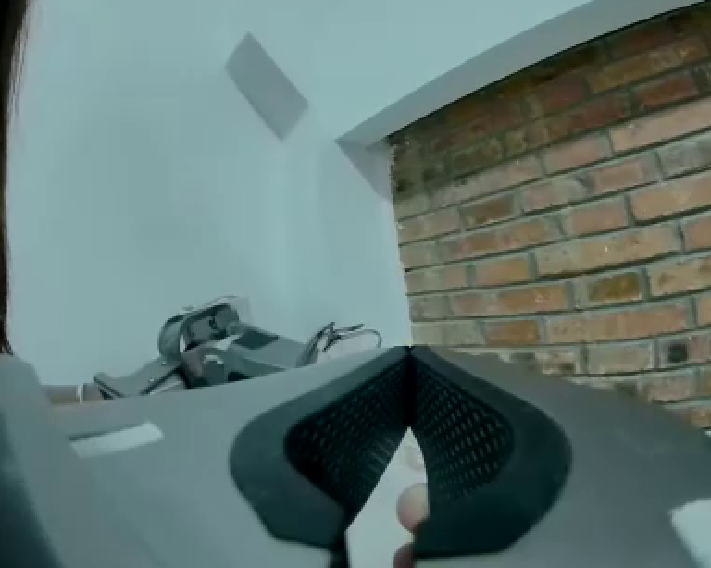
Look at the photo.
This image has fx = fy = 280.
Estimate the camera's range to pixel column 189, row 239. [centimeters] 53cm.
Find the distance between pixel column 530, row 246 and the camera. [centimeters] 44cm.
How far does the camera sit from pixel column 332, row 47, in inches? 22in.
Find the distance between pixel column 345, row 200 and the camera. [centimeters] 61cm.
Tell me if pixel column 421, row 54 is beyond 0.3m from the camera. Yep.
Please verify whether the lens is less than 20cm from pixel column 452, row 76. Nope.
